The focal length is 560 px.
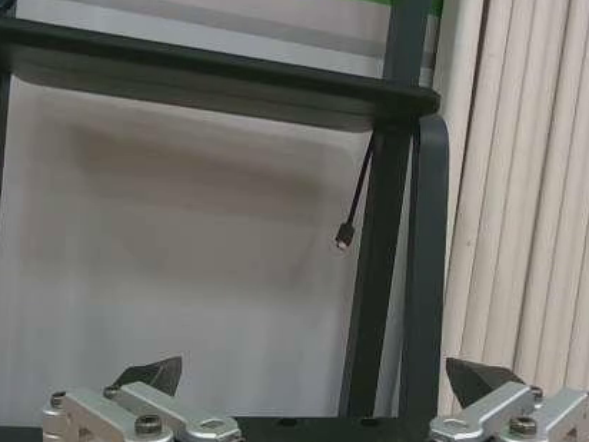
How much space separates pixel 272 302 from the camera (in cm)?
89.9

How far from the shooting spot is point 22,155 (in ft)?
2.573

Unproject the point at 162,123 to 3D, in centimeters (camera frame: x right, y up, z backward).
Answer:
(-19.6, 14.3, -83.0)

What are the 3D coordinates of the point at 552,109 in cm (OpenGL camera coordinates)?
(38.1, 16.5, -83.5)

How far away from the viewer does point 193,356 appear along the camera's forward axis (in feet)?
2.859

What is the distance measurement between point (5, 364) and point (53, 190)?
0.860 ft

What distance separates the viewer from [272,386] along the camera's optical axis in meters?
0.911

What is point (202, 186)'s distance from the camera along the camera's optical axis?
853 millimetres

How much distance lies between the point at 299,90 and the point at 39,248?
46.7 centimetres

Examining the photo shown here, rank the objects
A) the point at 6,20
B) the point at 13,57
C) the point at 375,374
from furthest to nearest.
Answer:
1. the point at 375,374
2. the point at 13,57
3. the point at 6,20

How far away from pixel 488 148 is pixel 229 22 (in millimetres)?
422

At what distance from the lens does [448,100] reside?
0.815 m

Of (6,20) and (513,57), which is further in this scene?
(513,57)

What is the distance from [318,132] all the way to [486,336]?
0.404 meters

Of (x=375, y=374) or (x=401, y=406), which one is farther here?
(x=375, y=374)

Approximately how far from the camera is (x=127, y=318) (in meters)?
0.840

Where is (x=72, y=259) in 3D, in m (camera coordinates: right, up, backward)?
(-0.325, -0.057, -0.812)

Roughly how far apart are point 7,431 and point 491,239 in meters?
0.735

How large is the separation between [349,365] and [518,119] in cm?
43.1

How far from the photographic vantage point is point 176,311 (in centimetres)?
85.9

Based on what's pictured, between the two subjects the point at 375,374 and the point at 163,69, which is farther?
the point at 375,374

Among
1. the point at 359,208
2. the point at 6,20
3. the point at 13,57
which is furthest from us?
the point at 359,208

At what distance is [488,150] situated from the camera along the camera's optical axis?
81.0cm
